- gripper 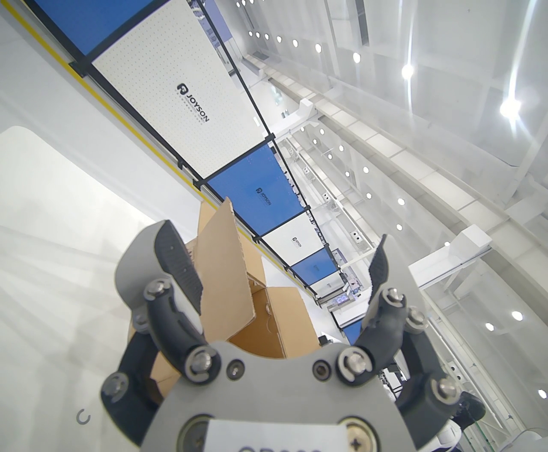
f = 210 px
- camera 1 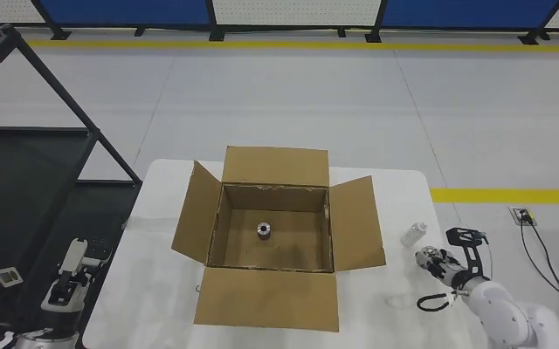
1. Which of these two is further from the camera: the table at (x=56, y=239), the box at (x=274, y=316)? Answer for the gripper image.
The box.
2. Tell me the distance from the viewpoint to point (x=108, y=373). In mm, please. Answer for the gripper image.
~288 millimetres.
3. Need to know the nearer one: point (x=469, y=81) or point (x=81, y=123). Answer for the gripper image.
Point (x=81, y=123).
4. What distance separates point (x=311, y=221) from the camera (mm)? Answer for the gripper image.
~3928 millimetres.
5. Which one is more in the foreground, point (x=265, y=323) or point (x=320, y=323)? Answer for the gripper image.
Point (x=265, y=323).
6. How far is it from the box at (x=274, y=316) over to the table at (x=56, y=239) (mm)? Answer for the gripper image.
~501 millimetres.
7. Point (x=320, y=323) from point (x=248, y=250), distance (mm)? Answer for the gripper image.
~5217 millimetres.
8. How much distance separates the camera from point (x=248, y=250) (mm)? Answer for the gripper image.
~635 millimetres.
